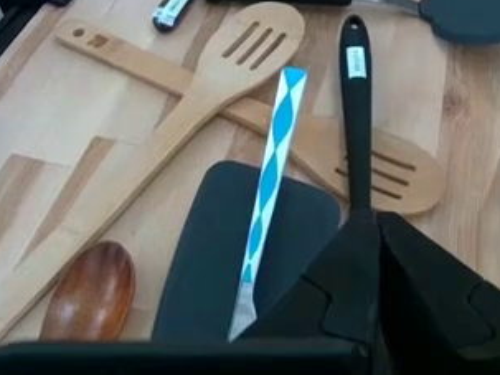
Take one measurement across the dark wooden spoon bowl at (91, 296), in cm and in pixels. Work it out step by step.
Actual size ~ 3.9 cm
Opposite edges: (58, 284), (129, 308)
Size in pixels = sqrt((129 - 58)**2 + (308 - 284)**2) = 75 px
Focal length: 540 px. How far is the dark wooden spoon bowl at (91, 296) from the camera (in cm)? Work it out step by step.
Distance from the camera = focal length * actual size / size in pixels = 540 * 3.9 / 75 = 28.1 cm
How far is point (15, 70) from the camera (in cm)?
38.0
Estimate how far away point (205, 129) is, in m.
0.36
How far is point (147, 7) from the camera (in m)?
0.43
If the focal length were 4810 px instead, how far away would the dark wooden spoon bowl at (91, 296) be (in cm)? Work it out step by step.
Distance from the camera = focal length * actual size / size in pixels = 4810 * 3.9 / 75 = 250.1 cm
